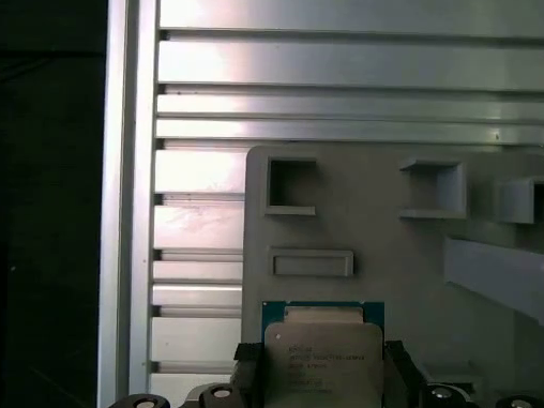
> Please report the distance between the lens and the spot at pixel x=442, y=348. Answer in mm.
The camera is 293 millimeters from the spot at pixel x=442, y=348.
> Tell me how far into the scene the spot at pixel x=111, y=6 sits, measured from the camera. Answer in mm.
312 millimeters, roughly.
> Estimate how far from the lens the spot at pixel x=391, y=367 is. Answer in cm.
The depth is 13.9 centimeters.
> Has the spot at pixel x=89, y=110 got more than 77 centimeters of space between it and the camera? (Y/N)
Y
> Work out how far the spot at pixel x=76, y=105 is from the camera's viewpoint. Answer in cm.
It's 117.3 centimeters away.
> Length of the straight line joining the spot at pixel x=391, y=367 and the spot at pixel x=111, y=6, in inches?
Close to 12.0 inches.
